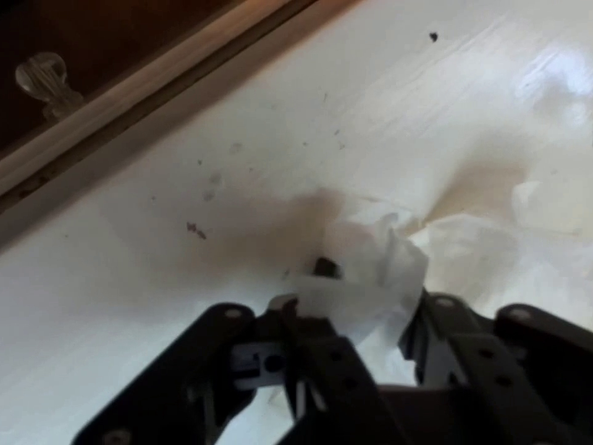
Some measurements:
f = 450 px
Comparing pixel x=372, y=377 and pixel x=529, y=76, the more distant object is pixel x=529, y=76.
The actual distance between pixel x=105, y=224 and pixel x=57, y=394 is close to 2 inches.
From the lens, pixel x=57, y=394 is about 5 inches away.
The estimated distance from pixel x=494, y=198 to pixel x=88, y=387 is 7 inches.
